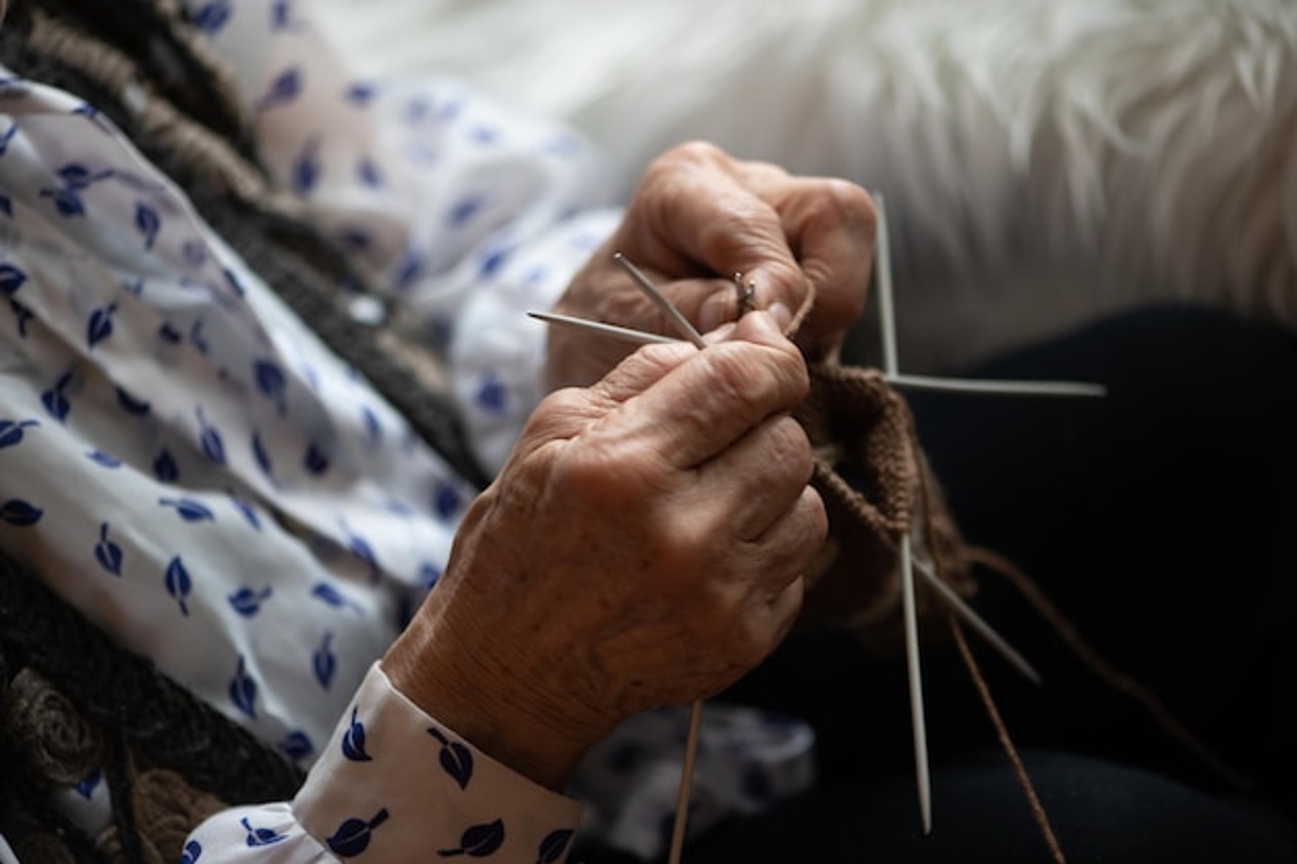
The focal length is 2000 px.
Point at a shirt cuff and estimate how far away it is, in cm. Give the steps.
Pixel: (423, 792)
Edge pixels: (320, 761), (572, 836)
Size in pixels = √((572 - 320)² + (836 - 761)²) = 263 px
Actual size ≈ 7.0 cm
Depth = focal length × actual size / size in pixels = 2000 × 7.0 / 263 = 53.2 cm
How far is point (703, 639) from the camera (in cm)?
50.5
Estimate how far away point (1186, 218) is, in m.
0.76
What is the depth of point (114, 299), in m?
0.61
